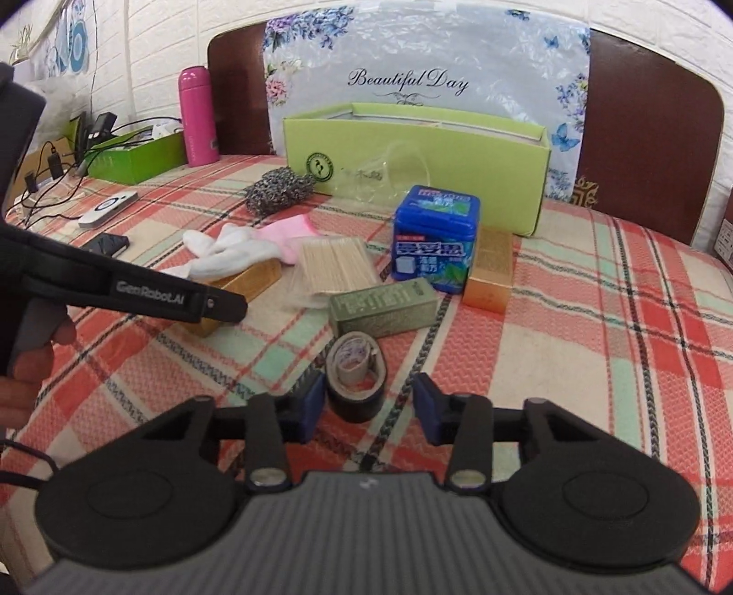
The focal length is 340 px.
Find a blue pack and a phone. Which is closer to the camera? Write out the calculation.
Blue pack: at (436, 224), depth: about 20.8 cm
Phone: at (108, 244), depth: about 29.5 cm
Compare the depths: 20.8 < 29.5
Closer: blue pack
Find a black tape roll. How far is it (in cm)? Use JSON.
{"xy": [355, 356], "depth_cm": 14.4}
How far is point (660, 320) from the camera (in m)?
0.205
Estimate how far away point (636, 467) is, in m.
0.047
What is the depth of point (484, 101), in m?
0.365
